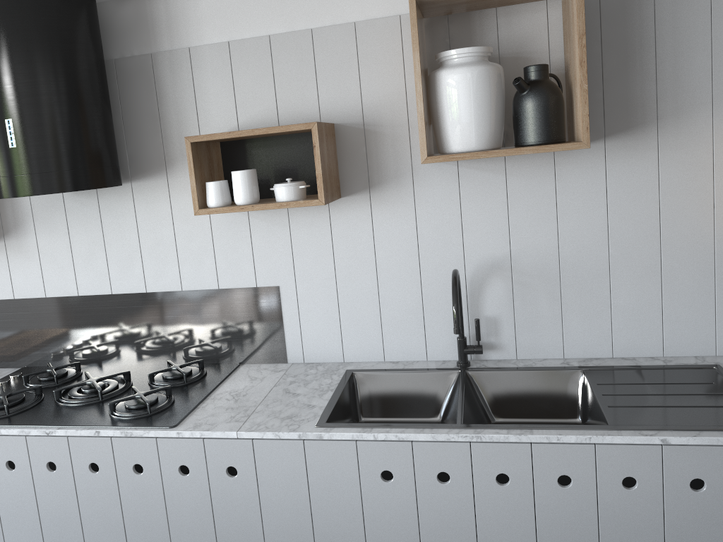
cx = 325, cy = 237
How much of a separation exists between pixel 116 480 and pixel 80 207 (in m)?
1.07

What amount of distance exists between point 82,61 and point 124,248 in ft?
2.39

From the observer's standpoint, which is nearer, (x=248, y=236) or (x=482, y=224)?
(x=482, y=224)

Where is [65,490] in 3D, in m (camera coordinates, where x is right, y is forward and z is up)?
(-0.82, 1.97, -0.80)

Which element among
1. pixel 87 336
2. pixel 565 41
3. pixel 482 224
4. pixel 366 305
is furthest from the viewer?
pixel 87 336

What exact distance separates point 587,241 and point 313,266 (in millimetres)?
931

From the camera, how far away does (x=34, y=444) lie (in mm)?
1971

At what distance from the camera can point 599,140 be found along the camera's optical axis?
198cm

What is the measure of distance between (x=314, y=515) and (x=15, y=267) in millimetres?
1618

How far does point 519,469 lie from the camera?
63.7 inches

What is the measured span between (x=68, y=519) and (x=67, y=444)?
26cm

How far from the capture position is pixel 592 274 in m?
2.05

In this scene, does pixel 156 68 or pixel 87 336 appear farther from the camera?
pixel 87 336

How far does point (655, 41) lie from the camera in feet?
6.24

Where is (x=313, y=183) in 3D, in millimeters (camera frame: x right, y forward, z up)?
(-45, 2214, 191)

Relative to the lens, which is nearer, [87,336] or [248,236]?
[248,236]

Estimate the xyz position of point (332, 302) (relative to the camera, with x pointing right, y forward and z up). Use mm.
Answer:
(25, 2269, -236)

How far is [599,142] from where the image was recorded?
6.49 feet

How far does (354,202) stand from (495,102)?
1.99 feet

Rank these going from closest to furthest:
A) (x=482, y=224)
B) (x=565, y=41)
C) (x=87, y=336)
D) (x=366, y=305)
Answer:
(x=565, y=41) < (x=482, y=224) < (x=366, y=305) < (x=87, y=336)

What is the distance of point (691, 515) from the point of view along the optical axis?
154 cm

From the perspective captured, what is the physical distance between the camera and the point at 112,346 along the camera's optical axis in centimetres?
251

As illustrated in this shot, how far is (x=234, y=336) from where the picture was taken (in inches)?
93.7
